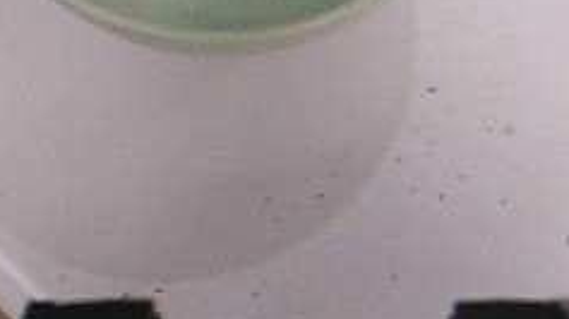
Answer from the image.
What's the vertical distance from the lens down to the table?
311 mm.
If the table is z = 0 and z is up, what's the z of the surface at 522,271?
0 mm.
